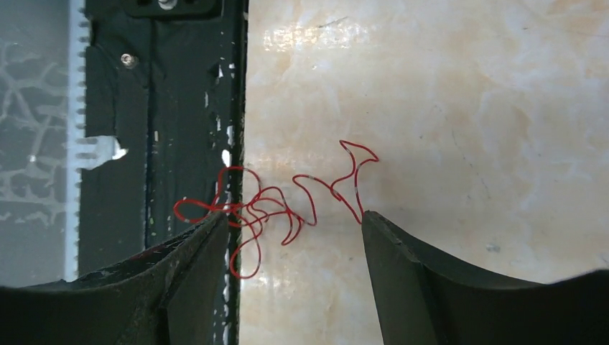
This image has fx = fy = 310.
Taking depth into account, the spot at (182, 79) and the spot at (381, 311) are 19.6 cm apart.
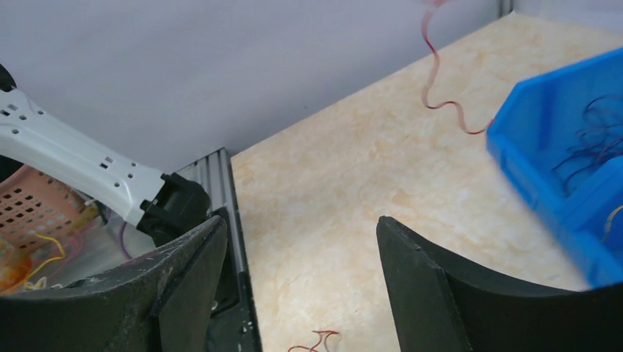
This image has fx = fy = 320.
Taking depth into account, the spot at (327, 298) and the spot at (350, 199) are 15.6 cm apart.
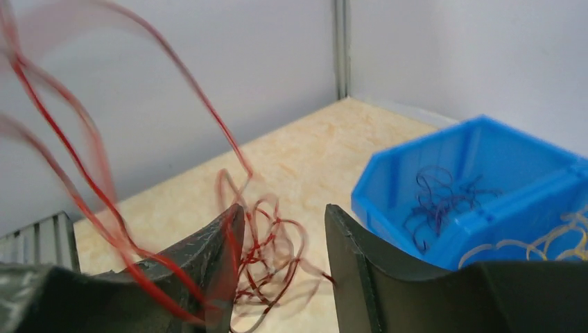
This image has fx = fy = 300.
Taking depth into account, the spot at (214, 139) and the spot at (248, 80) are 15.6 cm apart.
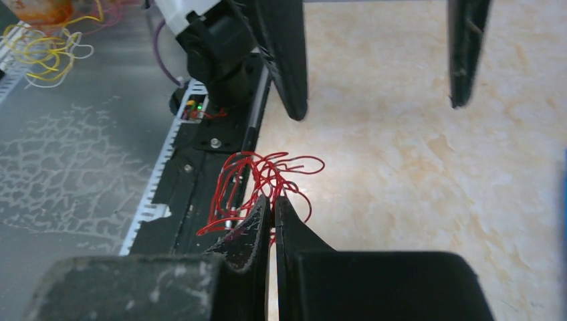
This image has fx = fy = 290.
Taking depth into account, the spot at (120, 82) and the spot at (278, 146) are 31.6 cm apart.
